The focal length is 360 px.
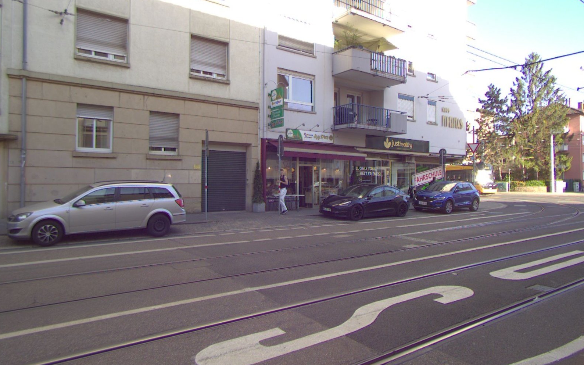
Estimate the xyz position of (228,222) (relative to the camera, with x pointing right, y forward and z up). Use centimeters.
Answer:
(-223, 1248, -132)

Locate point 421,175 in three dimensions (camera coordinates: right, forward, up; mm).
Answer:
(9240, 26473, 510)

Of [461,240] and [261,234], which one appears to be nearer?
[461,240]

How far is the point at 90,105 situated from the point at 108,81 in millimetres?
1037

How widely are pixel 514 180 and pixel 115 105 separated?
59206 millimetres

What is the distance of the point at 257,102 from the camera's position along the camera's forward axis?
16539 millimetres

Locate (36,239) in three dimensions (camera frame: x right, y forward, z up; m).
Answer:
(-6.14, 8.45, -1.32)

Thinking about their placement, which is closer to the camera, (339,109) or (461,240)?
(461,240)

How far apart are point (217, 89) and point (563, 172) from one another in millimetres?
66009

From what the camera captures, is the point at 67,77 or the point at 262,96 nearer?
the point at 67,77

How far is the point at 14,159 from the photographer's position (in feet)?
36.6

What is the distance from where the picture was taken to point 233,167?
53.2ft

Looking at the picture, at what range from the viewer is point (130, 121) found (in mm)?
13217

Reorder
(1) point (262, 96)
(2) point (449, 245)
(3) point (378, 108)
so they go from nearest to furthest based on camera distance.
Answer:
1. (2) point (449, 245)
2. (1) point (262, 96)
3. (3) point (378, 108)

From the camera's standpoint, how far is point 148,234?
1009cm

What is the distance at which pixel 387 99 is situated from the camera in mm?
21865

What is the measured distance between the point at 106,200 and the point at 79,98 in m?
5.02

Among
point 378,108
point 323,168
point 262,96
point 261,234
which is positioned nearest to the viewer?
point 261,234

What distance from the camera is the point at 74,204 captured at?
29.2ft

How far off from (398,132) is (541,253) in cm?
1575

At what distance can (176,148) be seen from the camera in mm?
14378

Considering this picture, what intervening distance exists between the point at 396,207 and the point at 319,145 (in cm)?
467

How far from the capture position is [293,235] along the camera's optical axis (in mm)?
9581
